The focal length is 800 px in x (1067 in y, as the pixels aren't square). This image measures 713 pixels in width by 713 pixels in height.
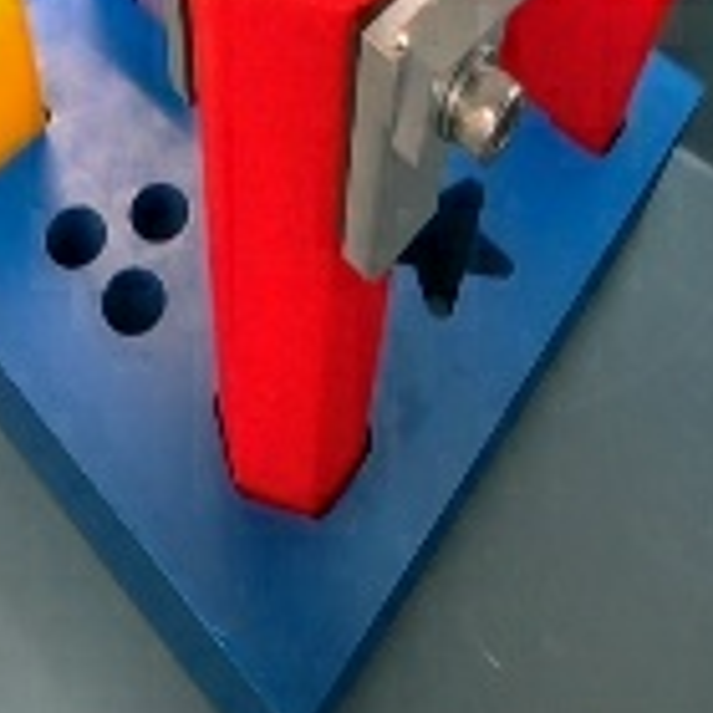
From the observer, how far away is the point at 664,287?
32.5 cm

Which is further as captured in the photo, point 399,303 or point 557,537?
point 557,537

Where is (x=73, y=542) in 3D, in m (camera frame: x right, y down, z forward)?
(-0.090, 0.045, 0.248)

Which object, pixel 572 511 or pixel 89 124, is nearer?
pixel 89 124

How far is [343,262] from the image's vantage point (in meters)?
0.146

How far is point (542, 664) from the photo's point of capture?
0.255 metres

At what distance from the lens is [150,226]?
25.7cm

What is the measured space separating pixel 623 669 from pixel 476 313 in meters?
0.094

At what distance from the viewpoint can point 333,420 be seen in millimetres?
182

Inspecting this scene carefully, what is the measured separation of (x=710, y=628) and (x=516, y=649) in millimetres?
63

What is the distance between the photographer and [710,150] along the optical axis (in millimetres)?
355

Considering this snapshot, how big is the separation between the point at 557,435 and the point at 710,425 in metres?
0.057

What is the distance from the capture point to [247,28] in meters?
0.112

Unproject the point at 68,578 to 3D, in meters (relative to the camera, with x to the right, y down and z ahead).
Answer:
(-0.090, 0.052, 0.243)

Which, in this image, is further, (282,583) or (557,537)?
(557,537)

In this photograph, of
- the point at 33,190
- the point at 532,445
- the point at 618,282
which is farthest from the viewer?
the point at 618,282

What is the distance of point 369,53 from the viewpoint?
0.109m

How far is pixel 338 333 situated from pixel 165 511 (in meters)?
0.071

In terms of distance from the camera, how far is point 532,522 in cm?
27.5

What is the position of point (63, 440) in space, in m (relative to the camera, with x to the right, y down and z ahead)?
(-0.078, 0.017, 0.207)

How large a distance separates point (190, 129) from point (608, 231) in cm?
13.8

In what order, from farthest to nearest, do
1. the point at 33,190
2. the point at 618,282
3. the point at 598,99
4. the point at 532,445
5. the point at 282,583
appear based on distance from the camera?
the point at 618,282 > the point at 532,445 > the point at 598,99 > the point at 33,190 > the point at 282,583

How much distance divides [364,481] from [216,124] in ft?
0.344
